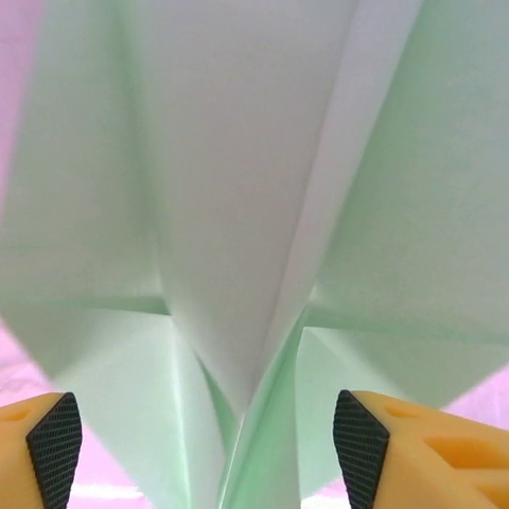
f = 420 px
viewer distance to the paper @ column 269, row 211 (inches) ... 4.8
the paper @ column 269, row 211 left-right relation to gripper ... right
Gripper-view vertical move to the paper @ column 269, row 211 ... up
